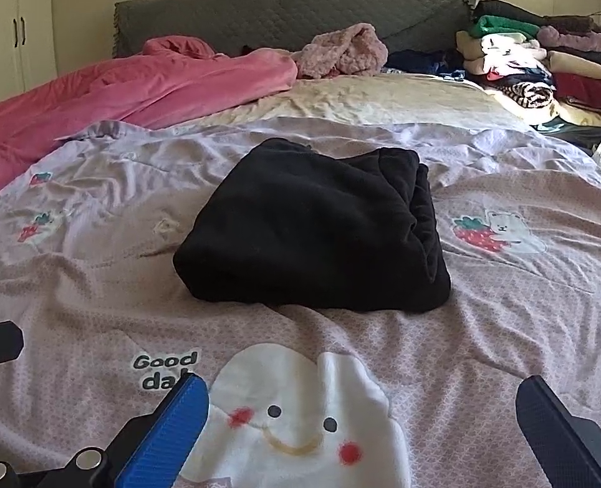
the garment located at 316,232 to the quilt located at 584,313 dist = 21.7 centimeters
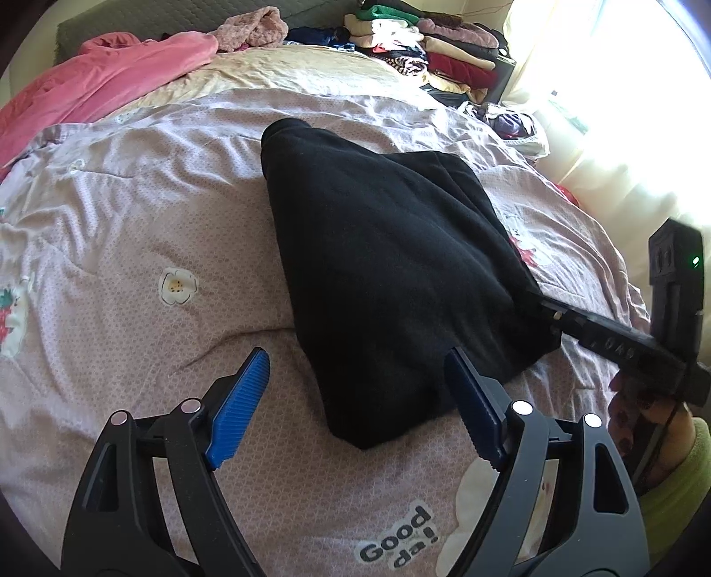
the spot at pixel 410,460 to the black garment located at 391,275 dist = 10.3 centimeters
